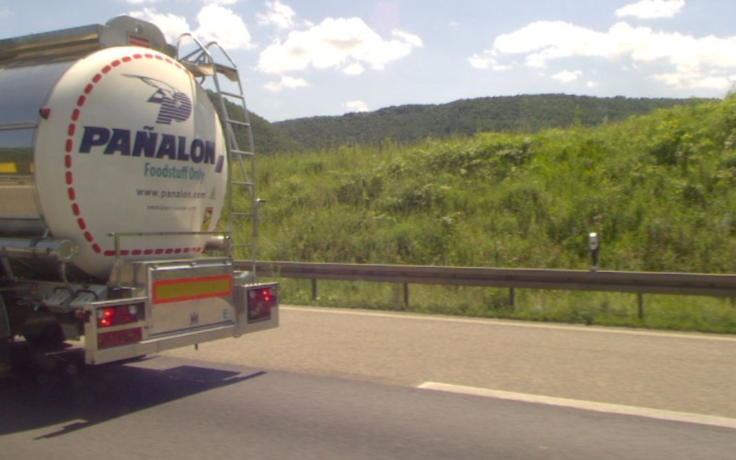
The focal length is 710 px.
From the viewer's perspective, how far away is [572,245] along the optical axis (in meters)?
14.7

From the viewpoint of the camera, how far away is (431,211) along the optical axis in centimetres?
1755

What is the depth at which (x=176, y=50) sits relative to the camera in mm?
6278

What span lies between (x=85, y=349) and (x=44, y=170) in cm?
346

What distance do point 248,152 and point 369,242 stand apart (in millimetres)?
10242

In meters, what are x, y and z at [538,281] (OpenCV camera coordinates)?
(2.76, 0.81, 11.66)

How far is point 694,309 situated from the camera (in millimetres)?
11107

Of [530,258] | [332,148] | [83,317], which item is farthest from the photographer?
[332,148]

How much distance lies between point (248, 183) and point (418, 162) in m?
12.9

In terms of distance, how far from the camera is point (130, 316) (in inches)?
200

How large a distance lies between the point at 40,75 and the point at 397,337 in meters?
5.52

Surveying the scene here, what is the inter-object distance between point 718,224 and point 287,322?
1007 cm

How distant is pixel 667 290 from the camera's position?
35.0ft

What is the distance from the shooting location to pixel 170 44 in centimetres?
617

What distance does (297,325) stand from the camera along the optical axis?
6.99m

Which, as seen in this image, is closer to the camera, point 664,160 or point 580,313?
point 580,313

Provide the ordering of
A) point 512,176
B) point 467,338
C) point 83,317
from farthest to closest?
point 512,176
point 467,338
point 83,317

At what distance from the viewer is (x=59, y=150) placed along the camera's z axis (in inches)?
224

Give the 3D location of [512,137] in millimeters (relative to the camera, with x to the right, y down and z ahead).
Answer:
(3887, -2398, 19255)

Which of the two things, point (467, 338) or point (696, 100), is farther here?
point (696, 100)

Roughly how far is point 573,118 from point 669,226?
16.7 ft

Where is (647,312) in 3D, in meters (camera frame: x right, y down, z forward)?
(4.29, 1.22, 11.13)

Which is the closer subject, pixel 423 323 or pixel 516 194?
pixel 423 323
